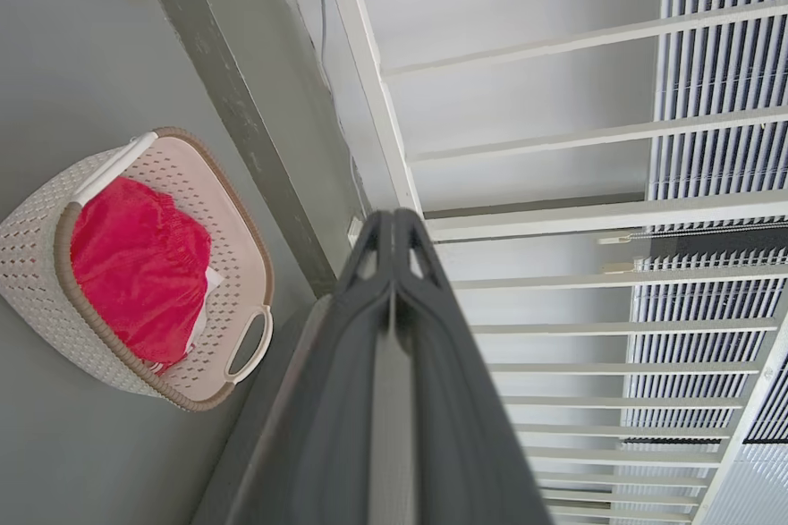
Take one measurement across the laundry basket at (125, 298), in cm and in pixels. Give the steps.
True size ≈ 24.5 cm
Edge pixels: (65, 356), (234, 194)
Size in the image = sqrt((234 - 65)^2 + (356 - 194)^2) = 234 px
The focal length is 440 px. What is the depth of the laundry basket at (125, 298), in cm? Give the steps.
Distance from the camera = focal length * true size / size in the image = 440 * 24.5 / 234 = 46.1 cm
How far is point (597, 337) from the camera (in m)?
1.238
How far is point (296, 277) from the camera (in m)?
0.944
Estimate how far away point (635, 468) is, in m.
1.432
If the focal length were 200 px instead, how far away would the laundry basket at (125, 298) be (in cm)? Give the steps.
Distance from the camera = focal length * true size / size in the image = 200 * 24.5 / 234 = 20.9 cm
